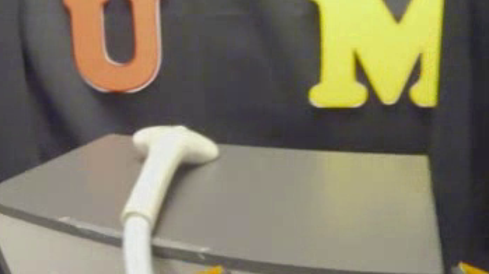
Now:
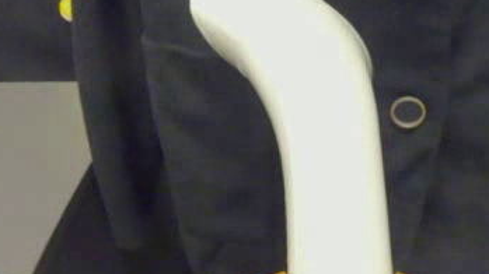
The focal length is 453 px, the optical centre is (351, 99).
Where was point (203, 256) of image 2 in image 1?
out of view
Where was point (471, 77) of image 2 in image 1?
out of view
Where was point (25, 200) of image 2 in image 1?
[398, 226]
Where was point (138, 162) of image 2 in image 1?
[484, 201]
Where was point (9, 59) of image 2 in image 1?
[255, 130]
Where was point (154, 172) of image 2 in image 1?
out of view
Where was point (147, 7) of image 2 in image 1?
out of view
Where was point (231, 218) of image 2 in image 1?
out of view
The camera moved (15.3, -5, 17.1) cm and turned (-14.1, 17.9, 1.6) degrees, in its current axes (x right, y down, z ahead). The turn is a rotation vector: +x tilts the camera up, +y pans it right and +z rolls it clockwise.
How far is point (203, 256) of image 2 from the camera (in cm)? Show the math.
Same point in image 1: out of view, so can't triangulate
Depth ≈ 30.3 cm
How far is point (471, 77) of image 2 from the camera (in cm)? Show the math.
Same point in image 1: out of view, so can't triangulate
Depth ≈ 29.1 cm
